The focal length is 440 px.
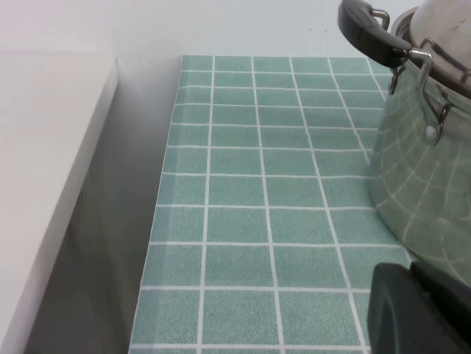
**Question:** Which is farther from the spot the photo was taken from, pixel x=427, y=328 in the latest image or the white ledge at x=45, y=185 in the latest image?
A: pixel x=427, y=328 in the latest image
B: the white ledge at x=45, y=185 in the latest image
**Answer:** B

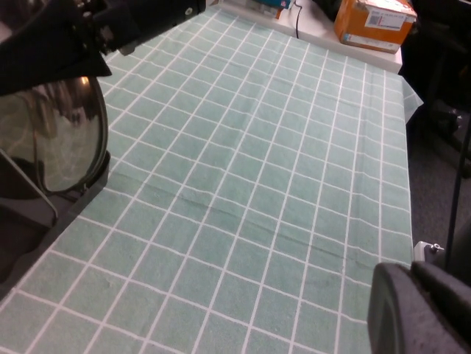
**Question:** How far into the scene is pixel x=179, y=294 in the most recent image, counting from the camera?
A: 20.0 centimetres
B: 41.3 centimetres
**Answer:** B

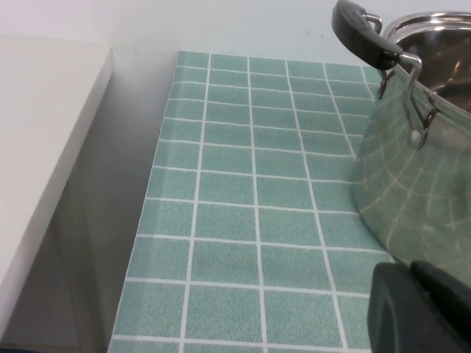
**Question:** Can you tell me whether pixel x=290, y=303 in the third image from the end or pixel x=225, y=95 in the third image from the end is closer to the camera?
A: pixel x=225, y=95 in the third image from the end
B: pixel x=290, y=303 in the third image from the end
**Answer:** B

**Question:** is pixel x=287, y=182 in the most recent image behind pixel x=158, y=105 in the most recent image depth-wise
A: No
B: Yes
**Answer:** A

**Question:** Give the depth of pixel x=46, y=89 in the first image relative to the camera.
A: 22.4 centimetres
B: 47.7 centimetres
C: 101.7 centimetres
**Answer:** B

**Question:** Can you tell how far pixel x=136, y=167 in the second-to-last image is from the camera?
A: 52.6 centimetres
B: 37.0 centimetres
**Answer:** A

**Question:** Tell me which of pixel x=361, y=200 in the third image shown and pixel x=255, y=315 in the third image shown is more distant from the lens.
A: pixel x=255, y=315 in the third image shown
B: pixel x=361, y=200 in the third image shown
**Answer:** B

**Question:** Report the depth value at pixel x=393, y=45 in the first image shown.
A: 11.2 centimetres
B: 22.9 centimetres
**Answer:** B

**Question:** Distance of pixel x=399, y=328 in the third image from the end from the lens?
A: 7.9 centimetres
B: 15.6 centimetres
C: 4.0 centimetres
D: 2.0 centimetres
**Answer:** A

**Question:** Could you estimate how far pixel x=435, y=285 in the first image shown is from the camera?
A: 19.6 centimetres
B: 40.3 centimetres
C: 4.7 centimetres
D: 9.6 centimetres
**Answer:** D

